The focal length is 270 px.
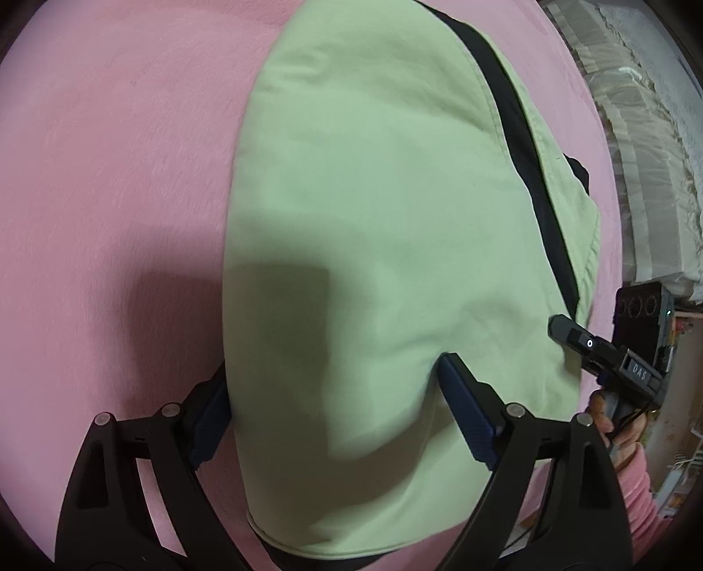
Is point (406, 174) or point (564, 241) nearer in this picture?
point (406, 174)

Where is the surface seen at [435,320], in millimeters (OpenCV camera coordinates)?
(38, 15, 113)

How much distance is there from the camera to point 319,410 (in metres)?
0.094

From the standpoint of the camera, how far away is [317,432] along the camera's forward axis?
0.310ft

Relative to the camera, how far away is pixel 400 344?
4.12 inches

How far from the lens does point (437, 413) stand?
0.382ft

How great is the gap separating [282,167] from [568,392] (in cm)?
26.1

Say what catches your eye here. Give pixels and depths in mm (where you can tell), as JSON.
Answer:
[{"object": "bed", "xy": [110, 185]}, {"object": "garment", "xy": [387, 264], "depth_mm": 104}]

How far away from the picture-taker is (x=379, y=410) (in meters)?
0.102

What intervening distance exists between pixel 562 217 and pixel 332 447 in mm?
216

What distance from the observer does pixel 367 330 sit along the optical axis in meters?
0.099

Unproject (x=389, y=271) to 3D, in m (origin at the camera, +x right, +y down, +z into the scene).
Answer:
(0.017, -0.005, 0.104)

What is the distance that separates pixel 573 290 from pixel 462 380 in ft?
0.514

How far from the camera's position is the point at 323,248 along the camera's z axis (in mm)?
96

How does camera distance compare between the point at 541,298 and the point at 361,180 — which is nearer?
the point at 361,180

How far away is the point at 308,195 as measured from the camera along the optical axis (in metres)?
0.094

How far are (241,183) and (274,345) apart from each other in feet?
0.195

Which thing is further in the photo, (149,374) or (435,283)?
(435,283)
